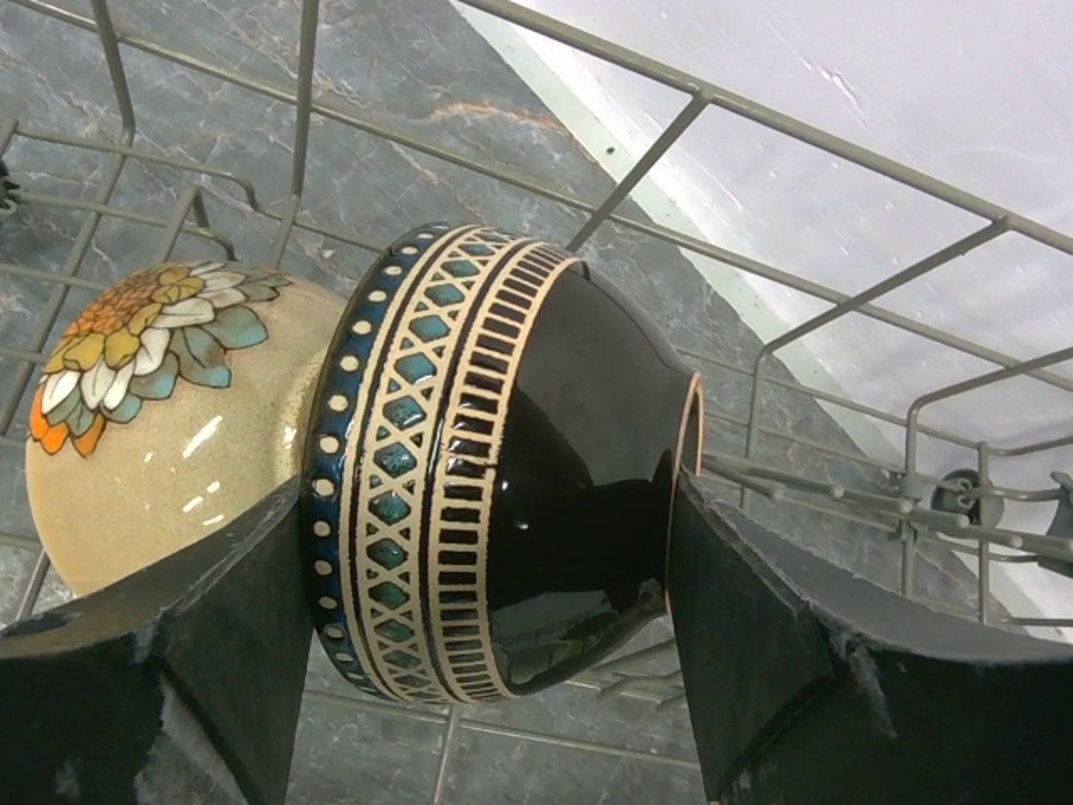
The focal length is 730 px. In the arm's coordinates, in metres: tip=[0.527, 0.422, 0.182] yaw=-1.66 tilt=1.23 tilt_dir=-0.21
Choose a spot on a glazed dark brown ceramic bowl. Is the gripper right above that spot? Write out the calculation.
Glazed dark brown ceramic bowl: pixel (508, 406)
Going straight down, the gripper lands at: (495, 486)
Error right in the picture: about -0.009 m
Error up in the picture: about 0.006 m
Picture right, in the arm's axes = (cos(yaw), sin(yaw)) = (cos(-1.66), sin(-1.66)) = (-0.089, -0.996)
Picture up, in the arm's axes = (-sin(yaw), cos(yaw)) = (0.996, -0.089)
Move = error right * picture right + error up * picture up = -0.009 * (-0.089, -0.996) + 0.006 * (0.996, -0.089) = (0.007, 0.008) m
New position = tip + move = (0.527, 0.422) + (0.007, 0.008) = (0.534, 0.430) m
Length of the move = sqrt(0.007^2 + 0.008^2) = 0.011 m
Lined up (within 0.02 m)? 0.011 < 0.02, so yes
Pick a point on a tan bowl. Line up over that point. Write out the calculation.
Tan bowl: pixel (178, 378)
Going straight down, the gripper lands at: (495, 486)
Error right in the picture: about -0.068 m
Error up in the picture: about 0.028 m
Picture right, in the arm's axes = (cos(yaw), sin(yaw)) = (cos(-1.66), sin(-1.66)) = (-0.089, -0.996)
Picture up, in the arm's axes = (-sin(yaw), cos(yaw)) = (0.996, -0.089)
Move = error right * picture right + error up * picture up = -0.068 * (-0.089, -0.996) + 0.028 * (0.996, -0.089) = (0.034, 0.065) m
New position = tip + move = (0.527, 0.422) + (0.034, 0.065) = (0.561, 0.487) m
Length of the move = sqrt(0.034^2 + 0.065^2) = 0.073 m
Lined up before the move (within 0.02 m)? 0.073 >= 0.02, so no
